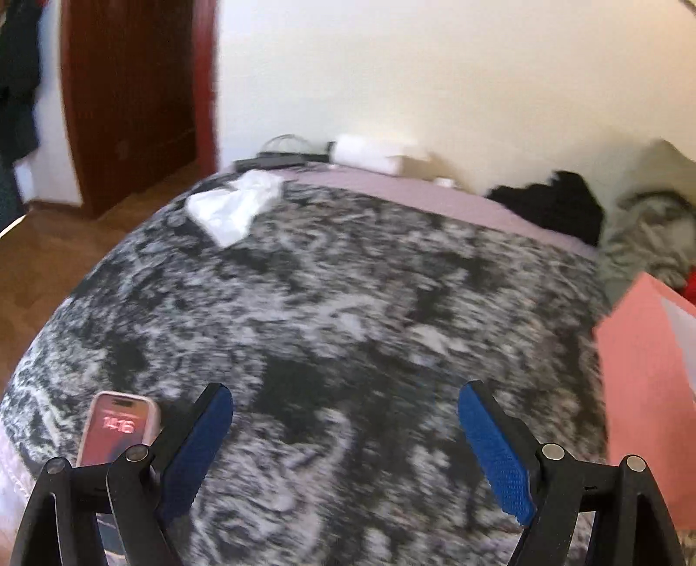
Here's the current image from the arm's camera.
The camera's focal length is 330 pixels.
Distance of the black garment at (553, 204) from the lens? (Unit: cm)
About 60.9 centimetres.
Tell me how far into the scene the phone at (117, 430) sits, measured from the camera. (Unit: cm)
About 20.9 centimetres.
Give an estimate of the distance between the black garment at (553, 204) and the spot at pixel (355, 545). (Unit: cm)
About 73.3 centimetres.
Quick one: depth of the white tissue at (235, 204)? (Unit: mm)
About 428 millimetres.
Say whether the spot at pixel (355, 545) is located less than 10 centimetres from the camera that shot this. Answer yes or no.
No.
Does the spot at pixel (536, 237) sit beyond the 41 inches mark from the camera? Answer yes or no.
No.
